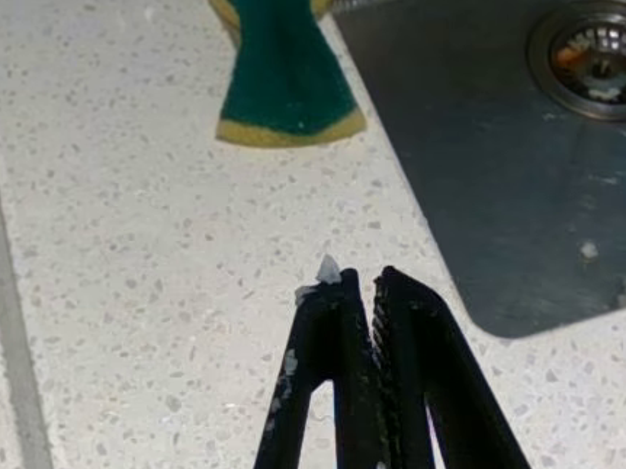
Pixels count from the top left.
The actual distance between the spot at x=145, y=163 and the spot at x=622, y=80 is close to 42.6 cm.
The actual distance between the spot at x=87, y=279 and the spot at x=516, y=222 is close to 34.7 cm.
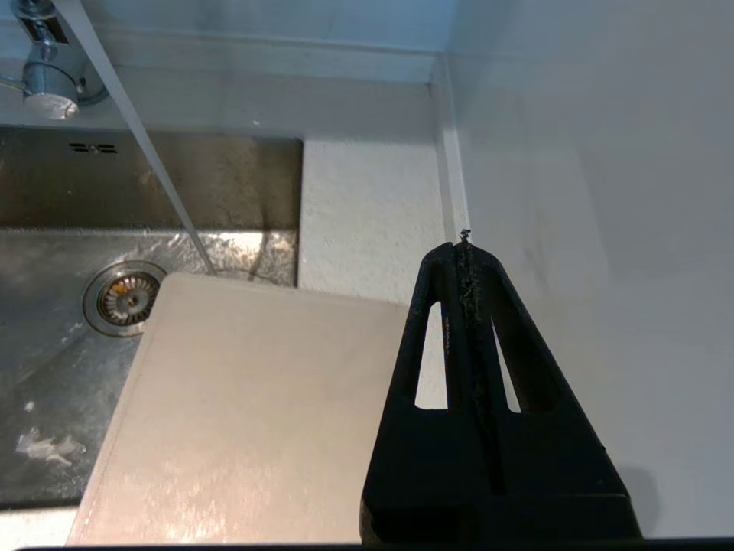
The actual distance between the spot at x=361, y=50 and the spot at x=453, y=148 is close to 18.5 cm.
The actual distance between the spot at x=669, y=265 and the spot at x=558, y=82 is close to 15.3 cm.
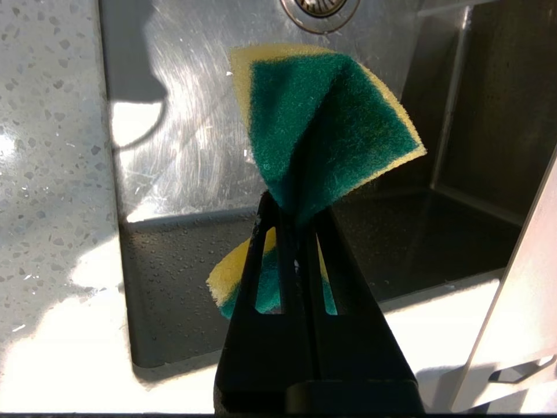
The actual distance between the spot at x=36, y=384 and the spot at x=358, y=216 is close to 37.7 cm.
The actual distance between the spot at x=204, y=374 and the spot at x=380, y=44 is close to 43.2 cm.
